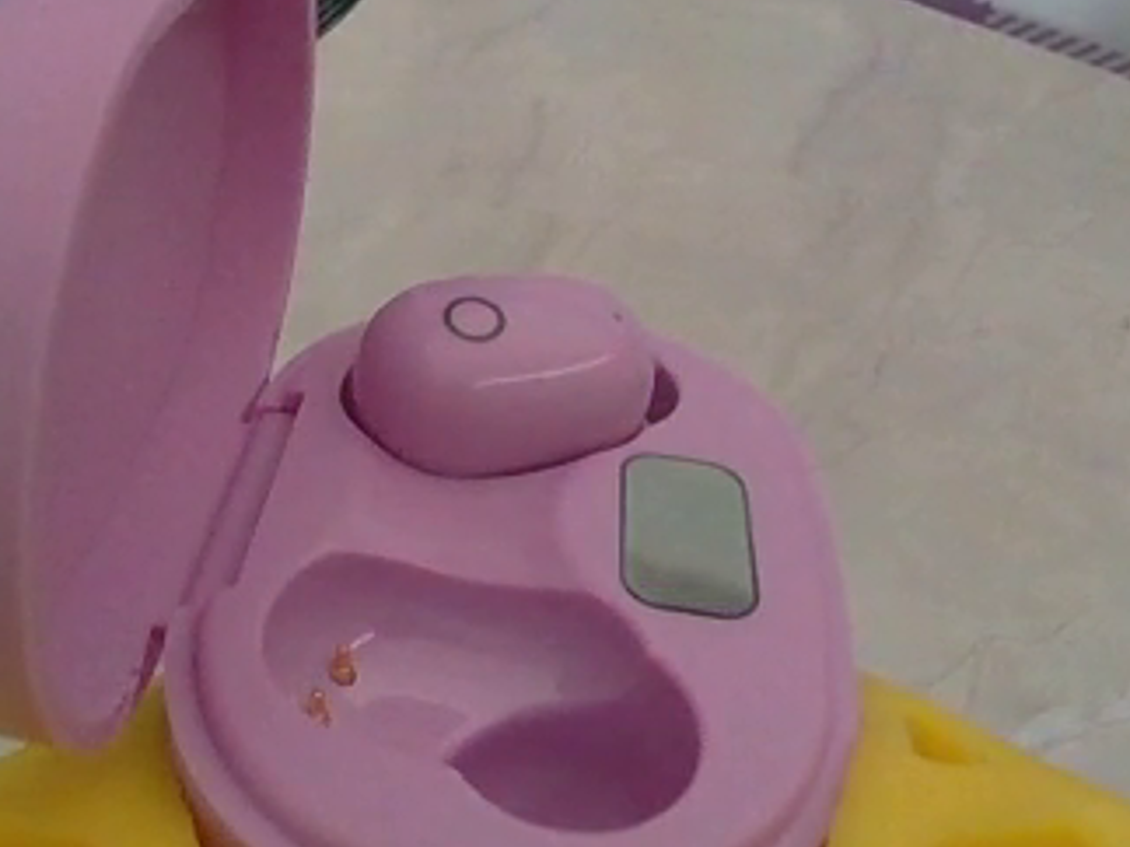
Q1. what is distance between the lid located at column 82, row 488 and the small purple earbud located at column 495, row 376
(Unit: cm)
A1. About 2.7 cm.

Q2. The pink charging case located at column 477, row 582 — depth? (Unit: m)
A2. 0.082 m.

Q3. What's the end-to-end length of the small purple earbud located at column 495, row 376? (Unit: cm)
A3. close to 2.1 cm

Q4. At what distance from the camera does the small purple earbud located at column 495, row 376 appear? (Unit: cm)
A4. 9.1 cm or so.

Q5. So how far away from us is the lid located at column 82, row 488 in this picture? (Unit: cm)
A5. I'd estimate 7.9 cm.

